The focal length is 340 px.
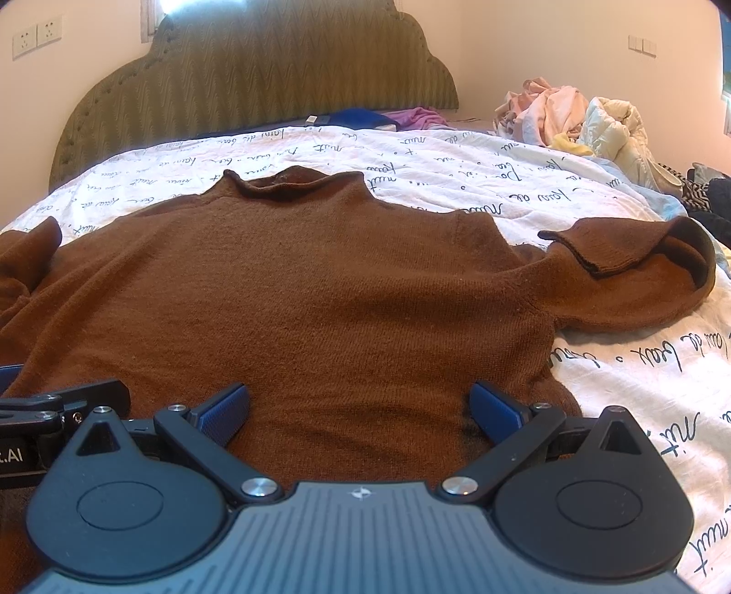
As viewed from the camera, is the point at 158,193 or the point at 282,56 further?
the point at 282,56

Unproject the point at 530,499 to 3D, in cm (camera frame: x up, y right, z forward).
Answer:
(-3.4, 3.1, 4.9)

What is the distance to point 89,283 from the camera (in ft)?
0.62

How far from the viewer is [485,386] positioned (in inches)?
5.07

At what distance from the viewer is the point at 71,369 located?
0.14 m

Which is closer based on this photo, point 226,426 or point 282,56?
point 226,426

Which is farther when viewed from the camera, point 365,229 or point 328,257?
point 365,229

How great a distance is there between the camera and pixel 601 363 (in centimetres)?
14.9

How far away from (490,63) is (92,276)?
2.32 metres

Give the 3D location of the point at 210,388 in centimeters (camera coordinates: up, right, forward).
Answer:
(-3.7, -6.9, 14.4)

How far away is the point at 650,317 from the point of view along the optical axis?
0.548ft

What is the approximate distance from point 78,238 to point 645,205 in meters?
0.68

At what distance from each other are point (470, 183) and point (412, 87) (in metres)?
1.55

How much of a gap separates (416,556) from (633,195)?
19.82 inches

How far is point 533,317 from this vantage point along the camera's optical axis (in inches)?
6.49

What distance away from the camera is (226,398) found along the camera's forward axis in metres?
0.12

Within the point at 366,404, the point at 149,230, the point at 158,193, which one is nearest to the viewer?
the point at 366,404

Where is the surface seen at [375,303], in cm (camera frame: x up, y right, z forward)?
(0.3, 0.8, 18.5)

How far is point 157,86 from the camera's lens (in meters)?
0.75

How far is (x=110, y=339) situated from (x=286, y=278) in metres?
0.12

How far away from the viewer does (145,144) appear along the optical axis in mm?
815

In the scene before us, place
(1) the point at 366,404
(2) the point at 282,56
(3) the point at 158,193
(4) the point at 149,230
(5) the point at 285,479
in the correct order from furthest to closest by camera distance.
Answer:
(2) the point at 282,56, (3) the point at 158,193, (4) the point at 149,230, (1) the point at 366,404, (5) the point at 285,479

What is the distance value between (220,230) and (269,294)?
11.2cm
